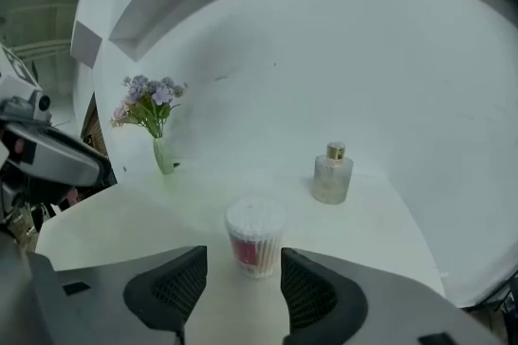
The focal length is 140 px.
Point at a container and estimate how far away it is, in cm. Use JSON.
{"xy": [256, 237], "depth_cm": 10.7}
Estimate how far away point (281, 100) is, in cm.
33.6
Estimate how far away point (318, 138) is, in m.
0.327
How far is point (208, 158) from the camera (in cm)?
54.2
